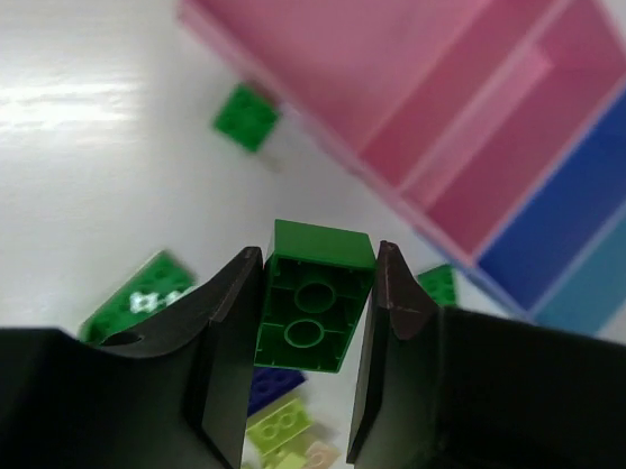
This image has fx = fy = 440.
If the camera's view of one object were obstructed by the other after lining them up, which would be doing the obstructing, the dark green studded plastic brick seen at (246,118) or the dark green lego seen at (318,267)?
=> the dark green lego
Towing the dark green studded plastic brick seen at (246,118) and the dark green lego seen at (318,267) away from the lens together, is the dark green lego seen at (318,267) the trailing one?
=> yes
